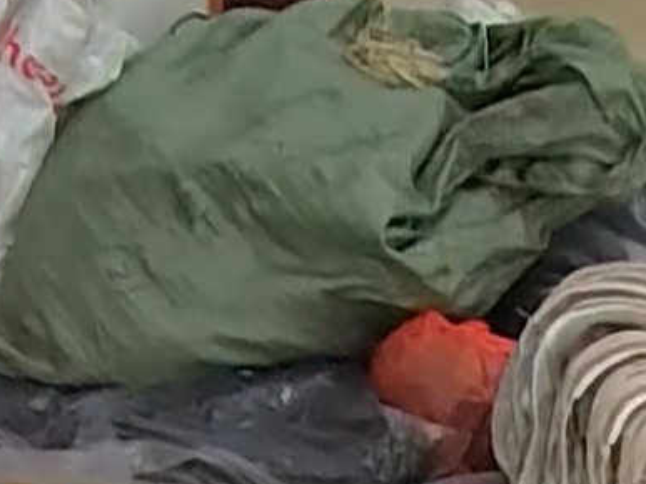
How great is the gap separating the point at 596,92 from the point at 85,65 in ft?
1.94

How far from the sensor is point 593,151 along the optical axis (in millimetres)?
1394

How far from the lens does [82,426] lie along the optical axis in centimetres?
122.7

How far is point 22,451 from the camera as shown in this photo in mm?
1237

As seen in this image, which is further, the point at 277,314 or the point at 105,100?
the point at 105,100

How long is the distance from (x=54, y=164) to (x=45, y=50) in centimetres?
13.4

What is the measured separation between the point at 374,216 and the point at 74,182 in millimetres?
368

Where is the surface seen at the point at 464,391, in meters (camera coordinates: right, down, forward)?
(0.140, 0.148, 1.176)

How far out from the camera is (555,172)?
1413 mm

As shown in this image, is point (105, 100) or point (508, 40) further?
point (508, 40)

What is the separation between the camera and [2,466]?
1239 millimetres

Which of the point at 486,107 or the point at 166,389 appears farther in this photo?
the point at 486,107

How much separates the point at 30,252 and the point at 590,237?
0.69 m

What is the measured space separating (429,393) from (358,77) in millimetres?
486

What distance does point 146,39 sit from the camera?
150.2 centimetres

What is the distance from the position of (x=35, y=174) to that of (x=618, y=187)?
695 millimetres

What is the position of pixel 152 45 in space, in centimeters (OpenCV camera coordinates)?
(-21.6, -24.8, 150.0)

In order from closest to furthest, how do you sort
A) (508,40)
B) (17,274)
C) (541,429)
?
(541,429) < (17,274) < (508,40)

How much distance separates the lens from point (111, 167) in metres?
1.34

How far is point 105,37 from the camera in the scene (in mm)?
1426

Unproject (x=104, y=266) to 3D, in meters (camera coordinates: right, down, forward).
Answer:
(-0.244, 0.027, 1.317)

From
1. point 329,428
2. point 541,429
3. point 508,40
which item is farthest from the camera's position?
point 508,40

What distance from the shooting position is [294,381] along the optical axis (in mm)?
1240
